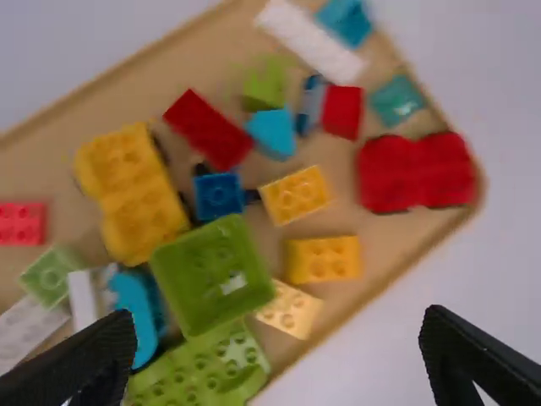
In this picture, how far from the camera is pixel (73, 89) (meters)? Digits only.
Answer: 0.272
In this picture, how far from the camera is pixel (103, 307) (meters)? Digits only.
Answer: 0.218
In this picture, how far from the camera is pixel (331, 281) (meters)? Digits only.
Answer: 0.273
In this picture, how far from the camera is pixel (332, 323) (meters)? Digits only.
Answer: 0.268
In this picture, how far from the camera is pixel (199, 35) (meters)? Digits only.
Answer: 0.287
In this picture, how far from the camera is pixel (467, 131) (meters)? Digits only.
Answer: 0.312
